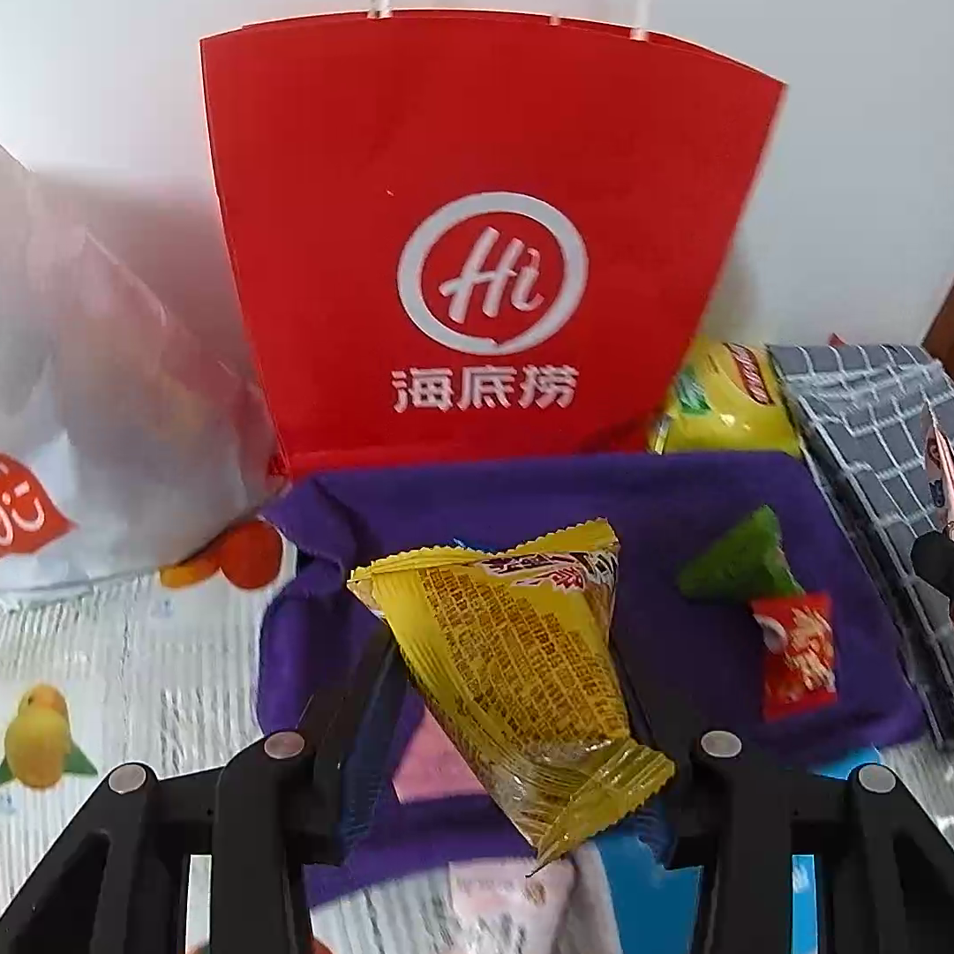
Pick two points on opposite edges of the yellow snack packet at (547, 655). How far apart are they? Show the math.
True size ≈ 4.1 cm
Edges: (441, 725), (613, 613)
Size in pixels = √((613 − 441)² + (725 − 613)²) = 205 px
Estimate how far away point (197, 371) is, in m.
0.25
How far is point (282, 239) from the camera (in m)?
0.19
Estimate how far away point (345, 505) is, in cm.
30.1
